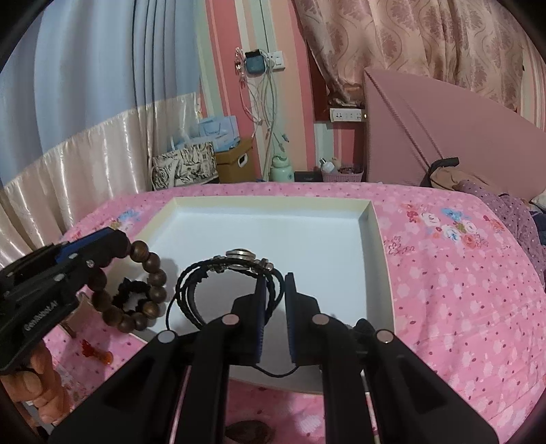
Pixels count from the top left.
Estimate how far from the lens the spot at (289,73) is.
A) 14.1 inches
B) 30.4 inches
B
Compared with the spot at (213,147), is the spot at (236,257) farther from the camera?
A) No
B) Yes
A
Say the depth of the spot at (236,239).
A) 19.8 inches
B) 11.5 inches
B
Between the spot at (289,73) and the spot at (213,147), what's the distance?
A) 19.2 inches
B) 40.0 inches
A
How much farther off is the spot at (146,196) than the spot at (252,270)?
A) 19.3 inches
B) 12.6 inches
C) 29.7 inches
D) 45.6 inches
B
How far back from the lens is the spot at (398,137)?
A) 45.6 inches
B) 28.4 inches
B
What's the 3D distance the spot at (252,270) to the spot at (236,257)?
0.5 inches
